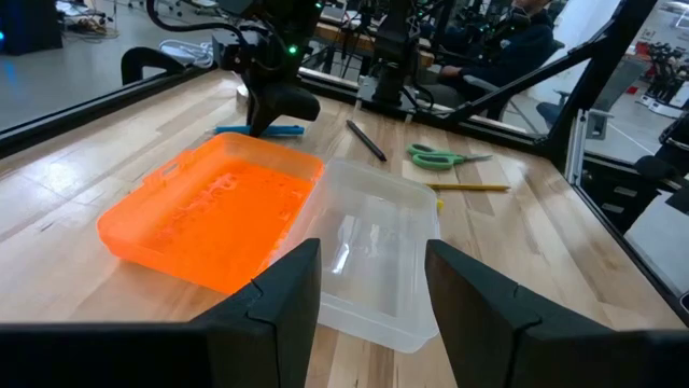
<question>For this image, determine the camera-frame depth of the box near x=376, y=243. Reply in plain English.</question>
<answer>It's 36.6 centimeters away.</answer>
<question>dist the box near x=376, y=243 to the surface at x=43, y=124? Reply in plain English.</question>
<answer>About 39.6 centimeters, straight-line.</answer>
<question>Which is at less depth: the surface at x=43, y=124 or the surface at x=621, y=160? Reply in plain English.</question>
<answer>The surface at x=43, y=124 is closer.</answer>
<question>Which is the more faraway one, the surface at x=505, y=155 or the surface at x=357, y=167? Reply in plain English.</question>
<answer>The more distant is the surface at x=505, y=155.</answer>
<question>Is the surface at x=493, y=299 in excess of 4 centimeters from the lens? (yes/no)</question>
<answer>yes</answer>
